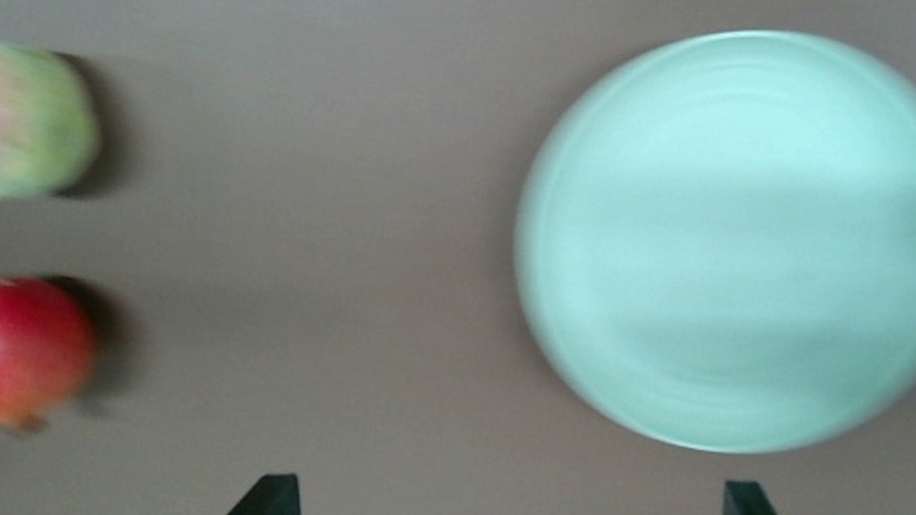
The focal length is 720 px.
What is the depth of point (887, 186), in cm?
37.7
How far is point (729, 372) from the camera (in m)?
0.405
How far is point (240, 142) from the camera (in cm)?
39.8
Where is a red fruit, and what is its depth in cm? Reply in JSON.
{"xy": [30, 337], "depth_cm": 36.9}
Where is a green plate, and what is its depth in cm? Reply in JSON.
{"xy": [749, 225], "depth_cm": 38.9}
